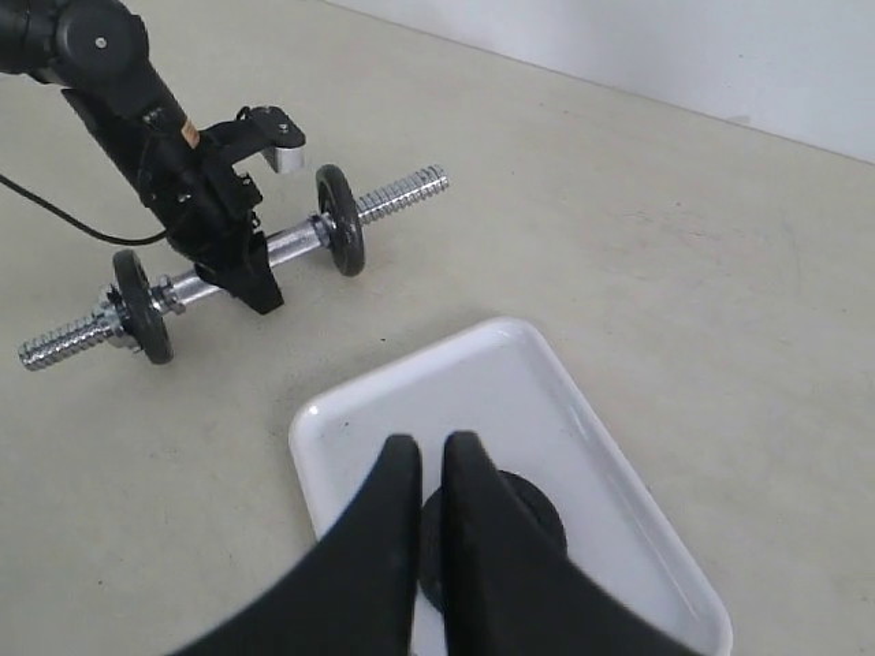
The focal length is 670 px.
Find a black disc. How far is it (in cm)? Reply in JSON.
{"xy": [332, 187], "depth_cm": 48.1}
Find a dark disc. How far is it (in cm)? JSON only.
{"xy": [536, 502], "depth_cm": 41.8}
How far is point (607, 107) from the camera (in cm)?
66.8
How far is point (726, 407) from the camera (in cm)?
45.3
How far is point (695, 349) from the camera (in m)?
0.48
